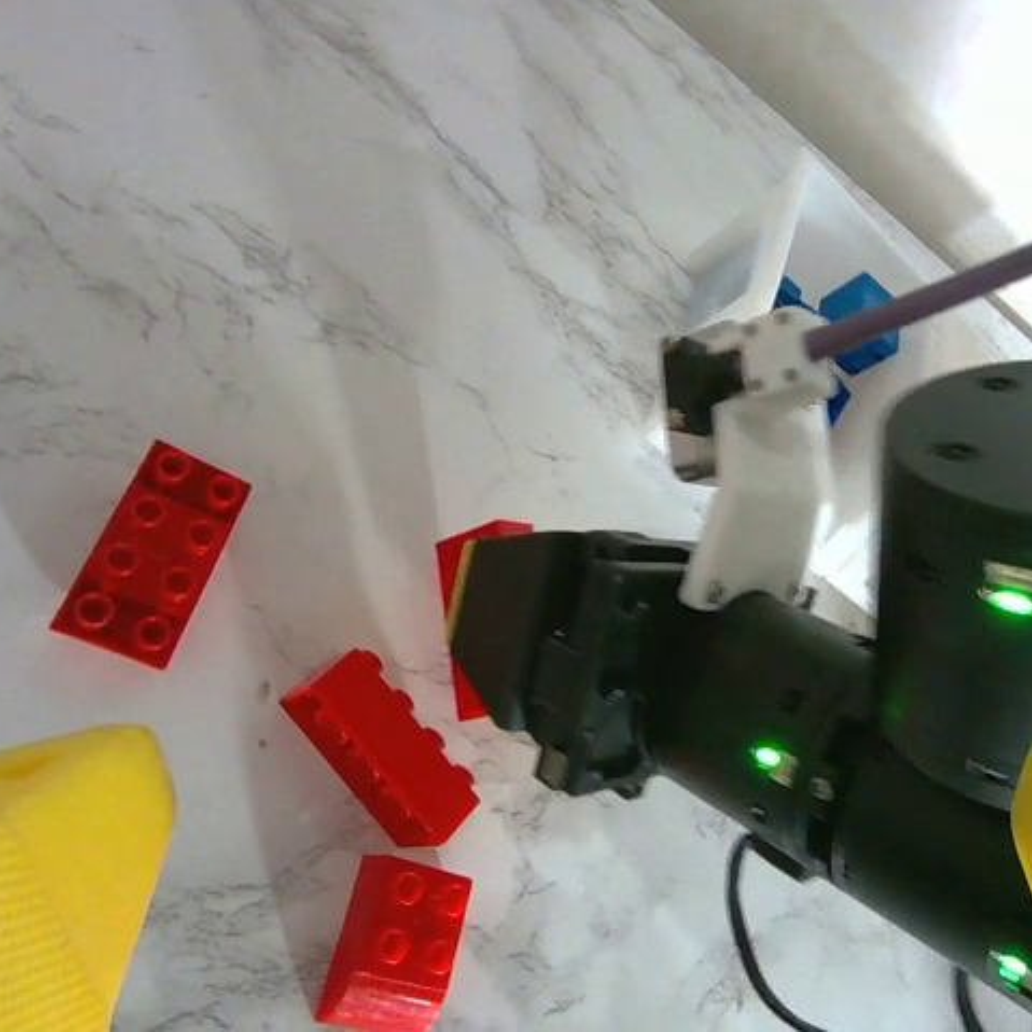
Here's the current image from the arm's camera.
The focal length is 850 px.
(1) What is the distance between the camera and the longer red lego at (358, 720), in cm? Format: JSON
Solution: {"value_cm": 25.2}
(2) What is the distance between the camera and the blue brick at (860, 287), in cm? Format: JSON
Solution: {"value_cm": 45.3}
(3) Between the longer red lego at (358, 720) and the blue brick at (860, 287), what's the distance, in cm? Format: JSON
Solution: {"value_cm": 34.8}
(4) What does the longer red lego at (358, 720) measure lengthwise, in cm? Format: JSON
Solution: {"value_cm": 6.3}
